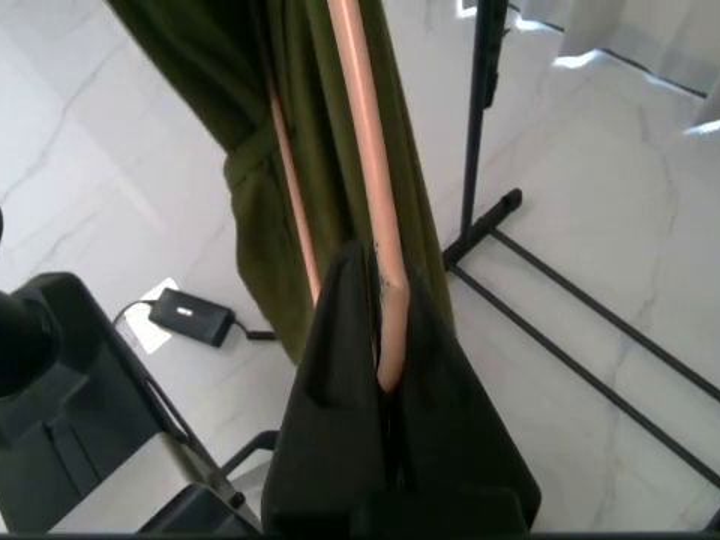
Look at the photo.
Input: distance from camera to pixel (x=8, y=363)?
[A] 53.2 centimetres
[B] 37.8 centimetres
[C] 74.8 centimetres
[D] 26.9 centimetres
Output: [B]
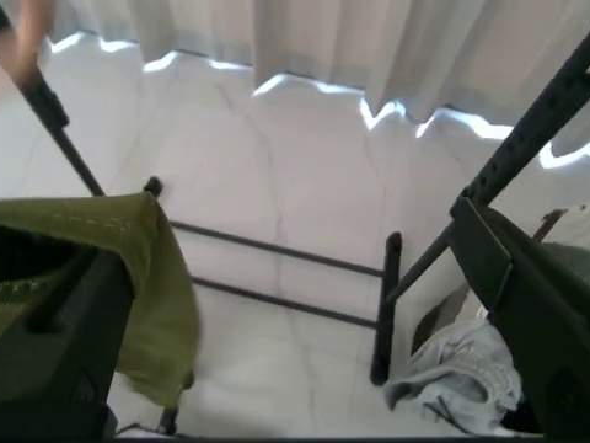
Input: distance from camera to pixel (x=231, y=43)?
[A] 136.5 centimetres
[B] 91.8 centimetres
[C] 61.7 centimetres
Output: [A]
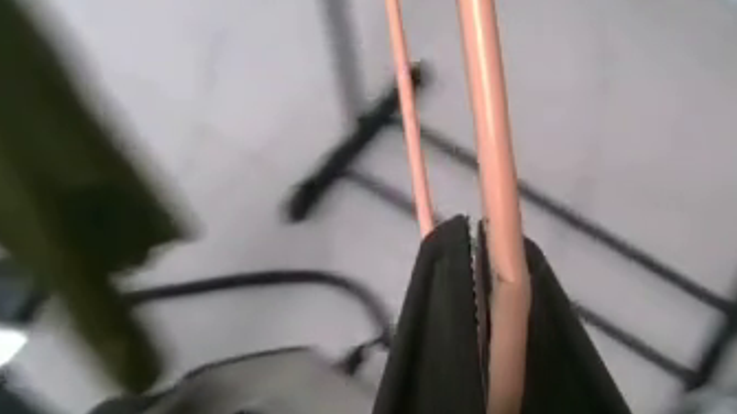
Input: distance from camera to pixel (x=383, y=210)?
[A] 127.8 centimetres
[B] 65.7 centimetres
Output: [A]
